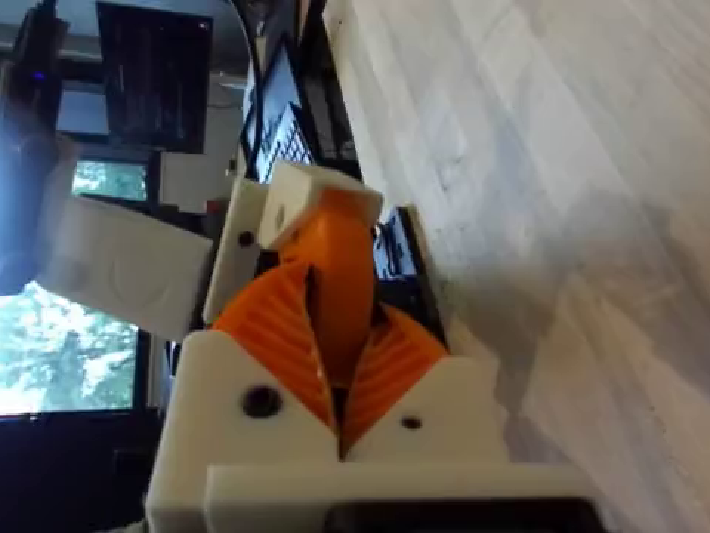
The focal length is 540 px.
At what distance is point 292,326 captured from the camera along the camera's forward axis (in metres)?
0.167

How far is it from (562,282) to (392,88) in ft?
1.025

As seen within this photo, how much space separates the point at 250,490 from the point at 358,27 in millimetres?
641

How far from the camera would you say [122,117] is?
1.964 meters

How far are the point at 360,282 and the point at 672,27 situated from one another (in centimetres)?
19.0

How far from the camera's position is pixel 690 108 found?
0.238m

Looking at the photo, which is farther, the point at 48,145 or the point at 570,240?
the point at 570,240

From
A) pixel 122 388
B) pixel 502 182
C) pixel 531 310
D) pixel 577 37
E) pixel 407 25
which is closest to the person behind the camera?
pixel 577 37

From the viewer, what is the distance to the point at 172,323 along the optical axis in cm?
28.2

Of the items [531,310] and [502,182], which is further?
[502,182]

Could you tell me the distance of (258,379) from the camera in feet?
0.490

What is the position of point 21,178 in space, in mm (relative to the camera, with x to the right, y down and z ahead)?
(-167, -44, 263)

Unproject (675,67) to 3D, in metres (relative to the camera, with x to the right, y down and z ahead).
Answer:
(0.142, -0.089, 0.245)

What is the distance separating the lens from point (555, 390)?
312mm

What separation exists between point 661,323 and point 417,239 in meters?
0.251

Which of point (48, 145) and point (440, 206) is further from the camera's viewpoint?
point (440, 206)

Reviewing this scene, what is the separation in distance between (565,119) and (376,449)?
24.3cm

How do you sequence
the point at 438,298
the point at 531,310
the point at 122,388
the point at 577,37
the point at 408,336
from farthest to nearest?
the point at 122,388, the point at 438,298, the point at 531,310, the point at 577,37, the point at 408,336

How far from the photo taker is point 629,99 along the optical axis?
0.882 feet

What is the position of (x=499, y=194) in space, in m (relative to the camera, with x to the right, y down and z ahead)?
(0.097, -0.048, 0.369)

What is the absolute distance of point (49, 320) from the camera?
3158 millimetres

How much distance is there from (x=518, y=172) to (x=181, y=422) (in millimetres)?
280

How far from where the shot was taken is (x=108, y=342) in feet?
10.490
